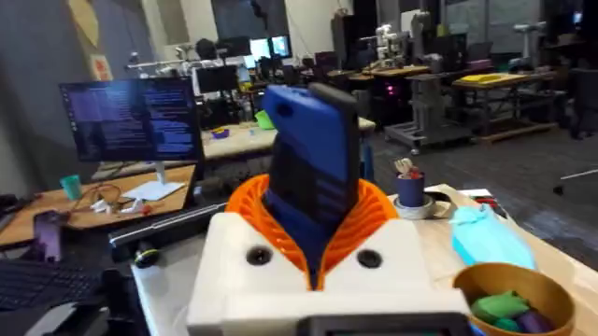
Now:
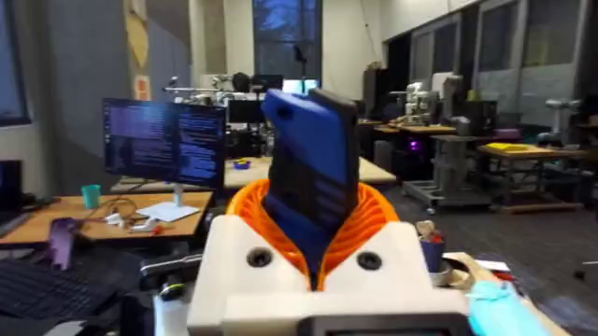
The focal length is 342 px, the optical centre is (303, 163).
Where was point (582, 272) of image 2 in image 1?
[560, 186]
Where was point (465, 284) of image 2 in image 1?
[447, 212]
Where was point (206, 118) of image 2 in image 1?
[173, 90]
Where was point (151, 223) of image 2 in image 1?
[139, 204]
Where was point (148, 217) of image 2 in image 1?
[134, 199]
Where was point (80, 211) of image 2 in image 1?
[64, 203]
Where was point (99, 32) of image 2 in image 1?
[41, 13]
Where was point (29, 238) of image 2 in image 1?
[18, 237]
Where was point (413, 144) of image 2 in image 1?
[390, 88]
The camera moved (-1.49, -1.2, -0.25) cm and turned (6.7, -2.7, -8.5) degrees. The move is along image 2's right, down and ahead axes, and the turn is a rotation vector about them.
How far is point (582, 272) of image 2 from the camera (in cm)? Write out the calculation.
Match in image 1: (560, 186)
Lens distortion: small
Without the rotation = (560, 186) rotated by (-6.7, 2.7, 8.5) degrees = (582, 270)
Parallax in y = 270 − 272 = -2 px, too small to triangulate
Depth ≈ 211.8 cm
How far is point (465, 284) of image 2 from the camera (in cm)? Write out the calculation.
Match in image 1: (447, 212)
Lens distortion: small
Without the rotation = (447, 212) rotated by (-6.7, 2.7, 8.5) degrees = (458, 278)
Parallax in x = 458 − 465 = -7 px, too small to triangulate
Depth ≈ 76.1 cm
